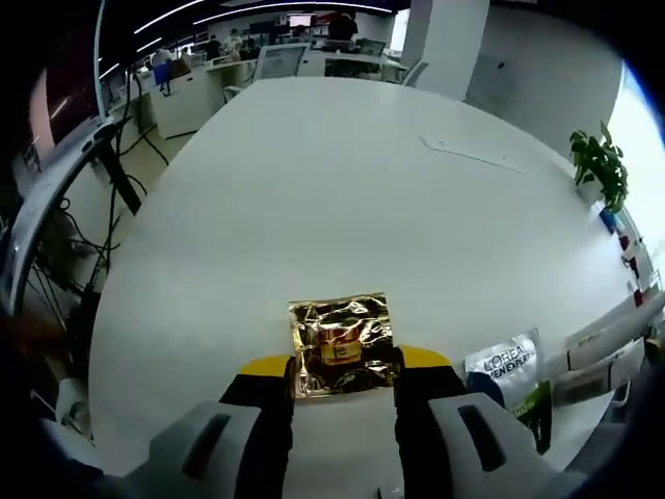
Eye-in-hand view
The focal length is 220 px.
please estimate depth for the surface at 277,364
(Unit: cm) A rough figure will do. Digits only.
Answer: 9
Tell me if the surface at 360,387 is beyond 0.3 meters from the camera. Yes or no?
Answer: No
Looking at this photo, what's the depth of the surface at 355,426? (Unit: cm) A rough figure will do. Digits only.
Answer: 11
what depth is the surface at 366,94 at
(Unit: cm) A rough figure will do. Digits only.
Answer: 53
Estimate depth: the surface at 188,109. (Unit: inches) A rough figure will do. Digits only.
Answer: 60
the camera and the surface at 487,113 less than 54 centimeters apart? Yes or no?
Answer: No
